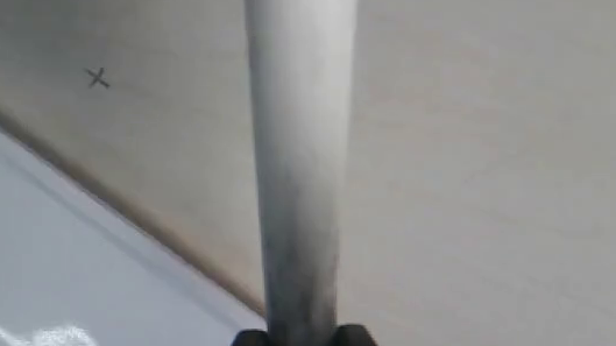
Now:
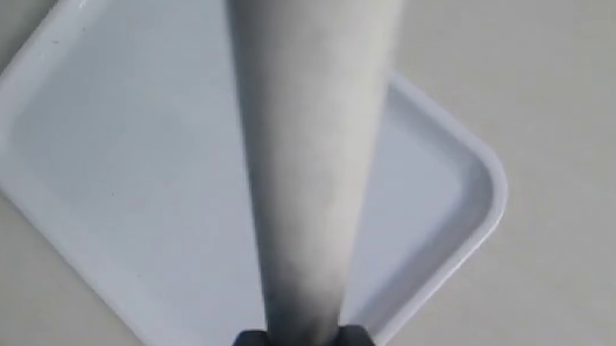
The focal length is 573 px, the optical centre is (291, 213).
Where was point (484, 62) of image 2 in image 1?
[426, 327]
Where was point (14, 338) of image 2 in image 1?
out of view
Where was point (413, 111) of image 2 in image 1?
out of view
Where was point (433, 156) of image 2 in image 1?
out of view
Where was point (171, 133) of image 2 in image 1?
out of view
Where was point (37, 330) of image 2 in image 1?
out of view
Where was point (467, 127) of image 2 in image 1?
out of view
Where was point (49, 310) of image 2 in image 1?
out of view
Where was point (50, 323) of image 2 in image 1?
out of view
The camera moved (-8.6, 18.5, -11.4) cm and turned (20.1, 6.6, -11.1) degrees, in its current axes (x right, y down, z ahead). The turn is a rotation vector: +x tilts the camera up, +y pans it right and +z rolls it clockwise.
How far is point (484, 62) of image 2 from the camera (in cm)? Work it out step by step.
Match in image 1: (426, 327)
Lens distortion: small
With the camera's turn undone = (426, 327) rotated by (-20.1, -6.6, 11.1) degrees = (324, 578)
Disparity in y = 578 - 62 = 516 px
Pixels from centre = 578 - 213 = 365 px
Depth = (focal length * move down - pixels from centre * move ahead) / disparity = (573 * 18.5 - 365 * (-11.4)) / 516 = (10600.5 - (-4161)) / 516 = 14761.5 / 516 = 28.6 cm
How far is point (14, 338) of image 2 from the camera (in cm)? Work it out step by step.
Match in image 1: out of view, so can't triangulate
Depth: about 34.4 cm
